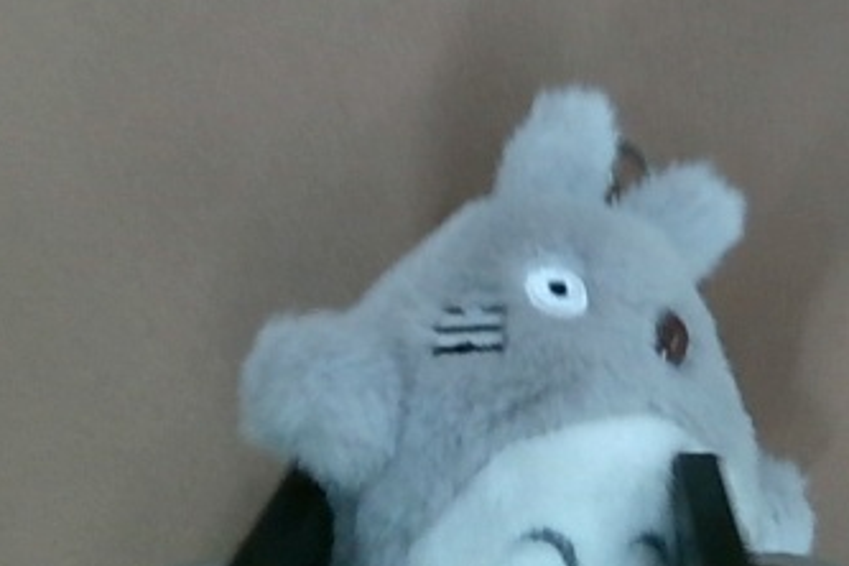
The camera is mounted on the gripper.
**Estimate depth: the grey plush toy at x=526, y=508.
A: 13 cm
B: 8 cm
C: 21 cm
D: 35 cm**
A

